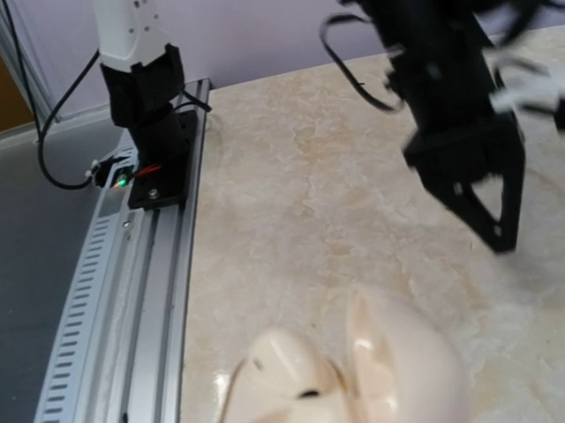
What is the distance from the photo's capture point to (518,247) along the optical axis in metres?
0.36

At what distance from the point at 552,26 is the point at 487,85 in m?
0.58

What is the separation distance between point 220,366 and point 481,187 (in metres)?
0.29

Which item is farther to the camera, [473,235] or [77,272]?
[77,272]

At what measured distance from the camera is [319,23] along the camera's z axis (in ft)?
2.26

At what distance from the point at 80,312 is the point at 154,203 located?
148 mm

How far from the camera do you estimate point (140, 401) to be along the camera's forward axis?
0.33 meters

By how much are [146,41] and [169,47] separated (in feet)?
0.11

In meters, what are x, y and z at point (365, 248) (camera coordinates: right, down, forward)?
(0.077, 0.032, 0.394)

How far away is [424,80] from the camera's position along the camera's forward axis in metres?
0.25

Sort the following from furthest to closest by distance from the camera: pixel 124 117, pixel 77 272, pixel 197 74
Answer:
pixel 197 74 > pixel 124 117 > pixel 77 272

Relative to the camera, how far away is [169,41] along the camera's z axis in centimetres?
47.7

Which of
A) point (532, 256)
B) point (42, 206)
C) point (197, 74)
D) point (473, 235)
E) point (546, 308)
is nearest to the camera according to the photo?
point (546, 308)

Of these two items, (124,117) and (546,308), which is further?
(124,117)

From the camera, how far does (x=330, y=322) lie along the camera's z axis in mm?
346

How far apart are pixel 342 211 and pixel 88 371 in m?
0.27

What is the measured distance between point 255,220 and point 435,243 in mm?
175

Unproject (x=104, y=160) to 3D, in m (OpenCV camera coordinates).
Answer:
(-0.240, -0.071, 0.599)

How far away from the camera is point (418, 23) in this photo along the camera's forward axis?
239mm

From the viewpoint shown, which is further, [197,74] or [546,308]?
[197,74]

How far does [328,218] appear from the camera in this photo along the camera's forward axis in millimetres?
431

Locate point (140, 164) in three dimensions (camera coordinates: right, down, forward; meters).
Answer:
(-0.174, -0.060, 0.555)

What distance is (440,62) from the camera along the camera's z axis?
0.796ft
